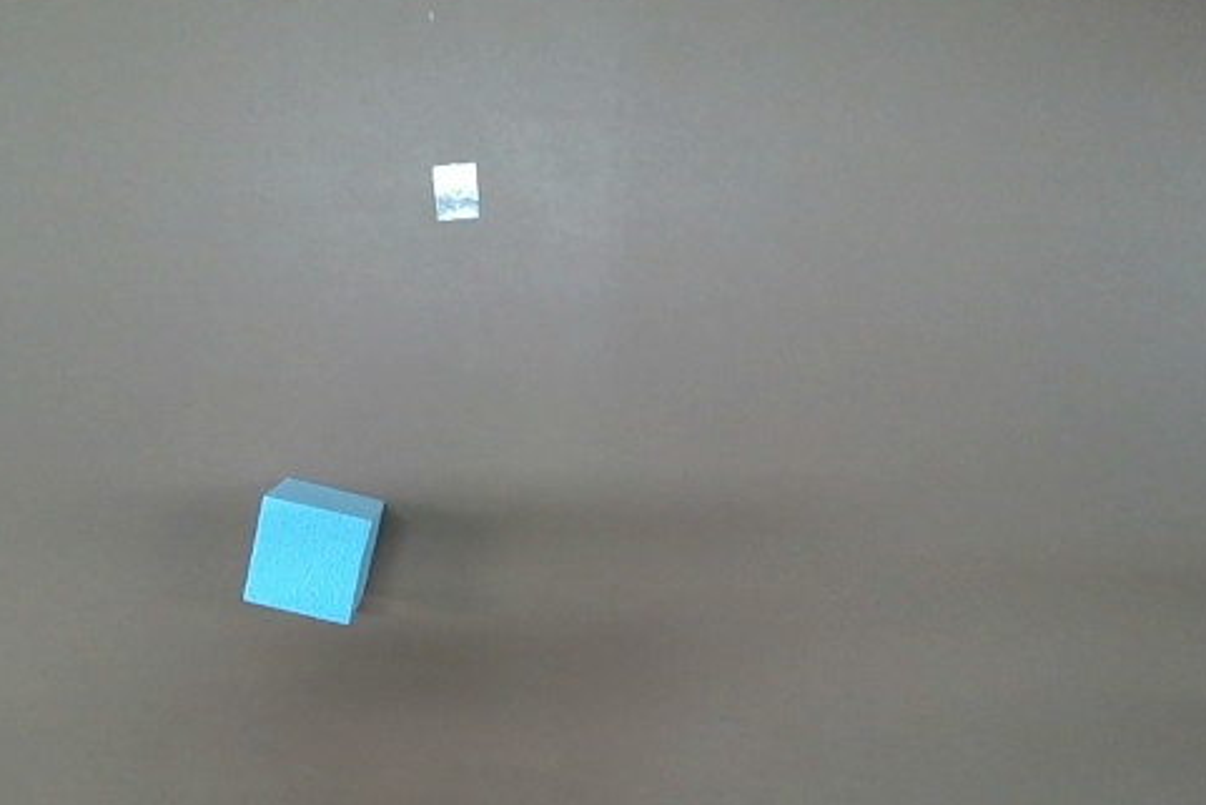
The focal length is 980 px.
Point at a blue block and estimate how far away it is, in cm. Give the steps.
Pixel: (317, 532)
Edge pixels: (256, 537), (370, 564)
Apparent size = sqrt((370 - 256)**2 + (564 - 537)**2) = 117 px
Real size ~ 6.3 cm
Depth = focal length * real size / apparent size = 980 * 6.3 / 117 = 52.8 cm
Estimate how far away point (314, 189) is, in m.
0.55
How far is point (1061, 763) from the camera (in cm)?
62.1
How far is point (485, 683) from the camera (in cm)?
60.6
